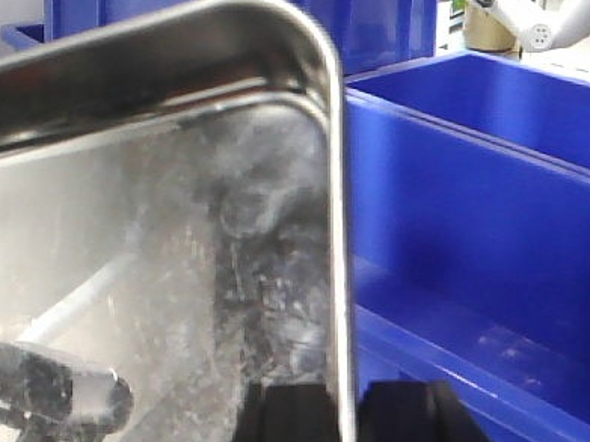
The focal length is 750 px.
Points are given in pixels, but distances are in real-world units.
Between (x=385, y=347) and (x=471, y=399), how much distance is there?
0.171 feet

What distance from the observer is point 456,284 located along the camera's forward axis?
2.361 feet

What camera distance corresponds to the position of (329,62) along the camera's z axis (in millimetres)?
168

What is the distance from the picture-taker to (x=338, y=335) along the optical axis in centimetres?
13.1

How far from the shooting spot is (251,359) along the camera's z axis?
0.558 ft

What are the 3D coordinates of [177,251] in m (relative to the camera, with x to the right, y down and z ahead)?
(-0.029, 0.008, 0.189)

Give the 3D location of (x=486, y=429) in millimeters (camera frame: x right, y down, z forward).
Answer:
(92, 100, 356)

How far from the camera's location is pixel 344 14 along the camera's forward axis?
2.600ft

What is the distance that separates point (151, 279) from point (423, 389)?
0.099 m

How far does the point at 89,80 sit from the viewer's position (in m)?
0.202

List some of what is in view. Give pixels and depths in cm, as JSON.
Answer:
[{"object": "silver tray", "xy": [79, 269], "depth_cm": 20.7}, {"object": "blue bin", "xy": [578, 240], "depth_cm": 60.6}]

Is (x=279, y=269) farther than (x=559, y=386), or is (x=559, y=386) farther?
(x=559, y=386)

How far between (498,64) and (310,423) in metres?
0.908

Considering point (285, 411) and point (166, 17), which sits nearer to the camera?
point (285, 411)

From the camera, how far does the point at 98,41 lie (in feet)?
0.643

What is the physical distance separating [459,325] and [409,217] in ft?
0.372

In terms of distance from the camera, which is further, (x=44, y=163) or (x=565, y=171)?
(x=565, y=171)

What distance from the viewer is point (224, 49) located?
0.604 ft
